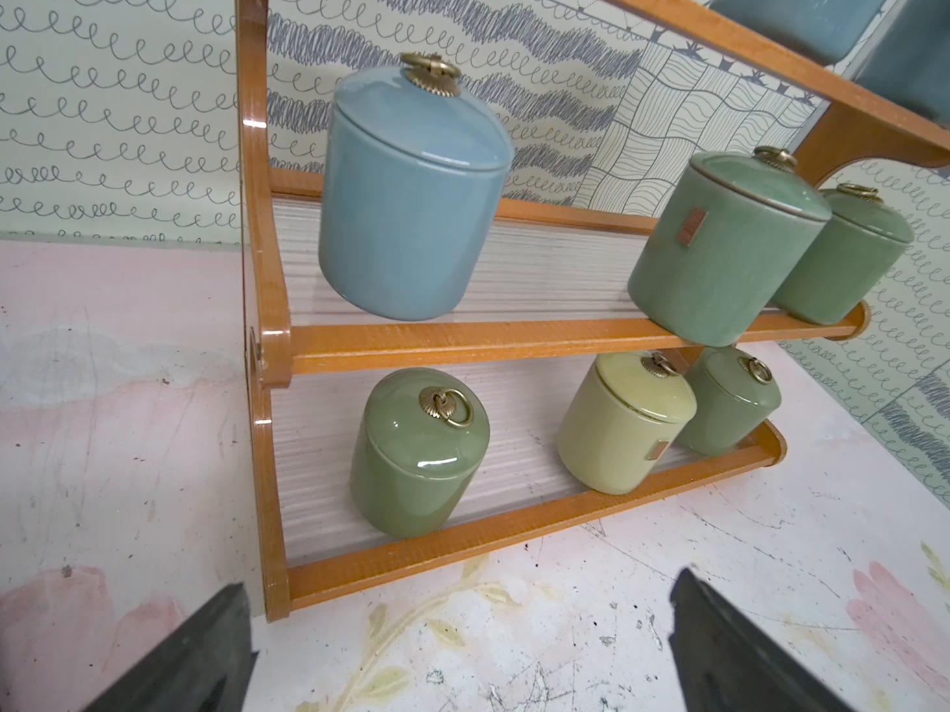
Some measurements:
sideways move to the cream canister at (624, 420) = right 11.3 cm
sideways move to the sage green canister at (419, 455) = left 2.3 cm
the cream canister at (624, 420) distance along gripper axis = 19.4 cm
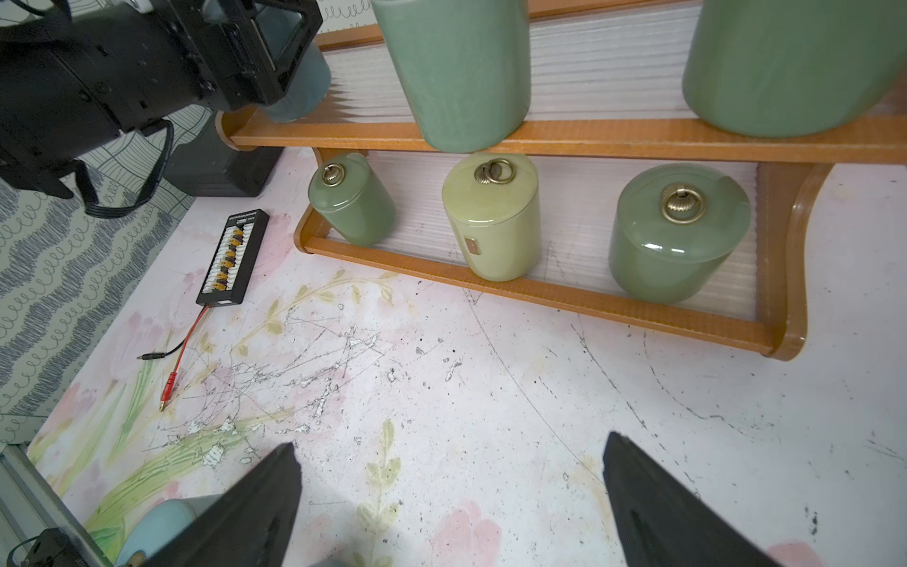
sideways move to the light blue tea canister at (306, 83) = left 12.8 cm
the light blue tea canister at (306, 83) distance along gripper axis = 25.9 cm
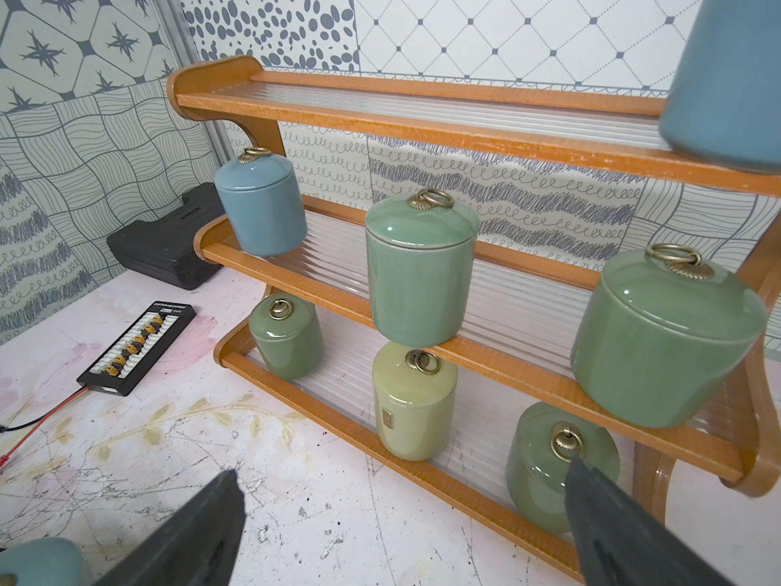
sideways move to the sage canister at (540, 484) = right 10.3 cm
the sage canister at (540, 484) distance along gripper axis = 10.5 cm
